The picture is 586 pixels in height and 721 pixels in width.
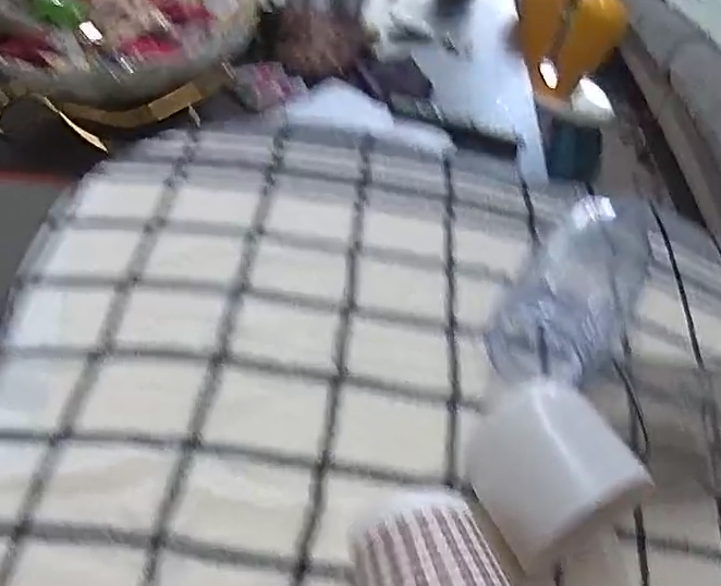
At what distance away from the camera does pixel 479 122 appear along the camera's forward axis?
77.5 centimetres

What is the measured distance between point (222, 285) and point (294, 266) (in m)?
0.045

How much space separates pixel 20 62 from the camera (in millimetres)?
540

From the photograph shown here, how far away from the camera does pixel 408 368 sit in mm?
346

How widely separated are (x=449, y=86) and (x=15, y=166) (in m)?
0.536

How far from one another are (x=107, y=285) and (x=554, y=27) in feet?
3.801

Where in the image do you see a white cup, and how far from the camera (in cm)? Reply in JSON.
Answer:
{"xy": [553, 461], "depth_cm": 24.8}

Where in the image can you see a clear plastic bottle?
(581, 287)

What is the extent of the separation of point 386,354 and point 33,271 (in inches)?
7.98

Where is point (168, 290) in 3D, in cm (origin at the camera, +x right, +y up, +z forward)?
(-10.3, 0.4, 35.3)

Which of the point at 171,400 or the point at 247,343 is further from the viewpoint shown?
the point at 247,343

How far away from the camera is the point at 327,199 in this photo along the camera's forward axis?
17.35 inches

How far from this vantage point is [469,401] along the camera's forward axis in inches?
13.30

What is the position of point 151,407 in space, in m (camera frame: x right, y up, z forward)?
(-0.096, -0.051, 0.295)

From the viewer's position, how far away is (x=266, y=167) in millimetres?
457

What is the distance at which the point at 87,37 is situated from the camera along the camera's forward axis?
0.581 metres

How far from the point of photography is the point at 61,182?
562 millimetres

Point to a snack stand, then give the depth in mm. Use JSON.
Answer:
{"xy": [99, 15], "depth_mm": 617}

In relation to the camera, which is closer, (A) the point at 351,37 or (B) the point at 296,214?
(B) the point at 296,214

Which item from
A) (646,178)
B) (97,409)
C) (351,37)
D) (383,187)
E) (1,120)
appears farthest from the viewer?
(646,178)

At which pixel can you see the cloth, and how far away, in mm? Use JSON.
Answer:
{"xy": [188, 375], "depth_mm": 313}
